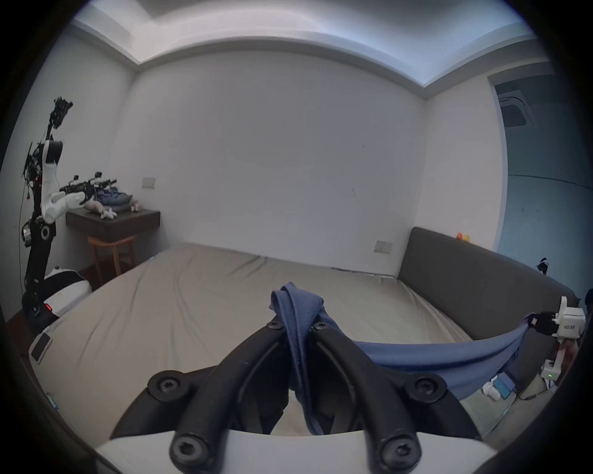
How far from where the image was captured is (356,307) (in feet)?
2.92

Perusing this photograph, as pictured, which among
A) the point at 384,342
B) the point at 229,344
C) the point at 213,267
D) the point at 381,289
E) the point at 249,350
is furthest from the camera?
the point at 381,289

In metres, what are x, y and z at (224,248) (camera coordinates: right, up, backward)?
(-0.591, -0.088, -1.352)

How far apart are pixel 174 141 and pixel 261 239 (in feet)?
3.75

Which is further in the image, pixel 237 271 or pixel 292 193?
pixel 292 193

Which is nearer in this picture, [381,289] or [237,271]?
[237,271]

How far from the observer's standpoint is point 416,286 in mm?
1185

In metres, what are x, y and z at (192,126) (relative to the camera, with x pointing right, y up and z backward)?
(-0.854, 0.910, -1.090)

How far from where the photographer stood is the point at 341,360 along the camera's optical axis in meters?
0.06

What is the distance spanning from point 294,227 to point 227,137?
2.924 ft

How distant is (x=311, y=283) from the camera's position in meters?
1.09

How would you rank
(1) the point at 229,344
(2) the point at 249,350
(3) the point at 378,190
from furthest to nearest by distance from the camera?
(3) the point at 378,190, (1) the point at 229,344, (2) the point at 249,350

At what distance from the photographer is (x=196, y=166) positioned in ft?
3.87

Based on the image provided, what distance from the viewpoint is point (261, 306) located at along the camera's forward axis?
30.45 inches

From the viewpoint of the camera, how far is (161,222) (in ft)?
4.13

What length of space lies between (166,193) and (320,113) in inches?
56.56

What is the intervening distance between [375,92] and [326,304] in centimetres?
174.7

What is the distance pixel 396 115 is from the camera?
1.16m

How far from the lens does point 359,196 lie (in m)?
1.32

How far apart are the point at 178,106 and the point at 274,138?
96.5 centimetres

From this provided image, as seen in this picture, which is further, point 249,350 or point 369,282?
point 369,282

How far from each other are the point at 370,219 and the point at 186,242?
1.56m

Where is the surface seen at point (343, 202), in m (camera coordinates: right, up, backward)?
(0.369, 0.273, -1.326)
